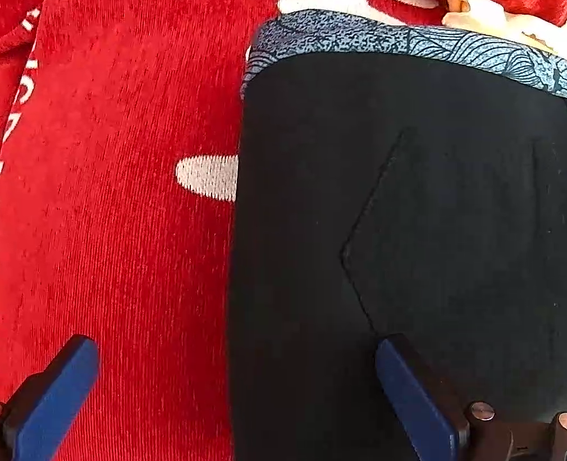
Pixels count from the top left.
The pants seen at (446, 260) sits 10.8 cm from the camera.
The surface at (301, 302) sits 10.7 cm from the camera.
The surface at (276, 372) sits 10.3 cm from the camera.
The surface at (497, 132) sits 11.6 cm from the camera.
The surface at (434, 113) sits 11.8 cm from the camera.
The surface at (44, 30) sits 18.7 cm from the camera.
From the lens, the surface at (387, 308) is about 10.6 cm away.
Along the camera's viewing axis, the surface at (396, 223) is 11.1 cm out.
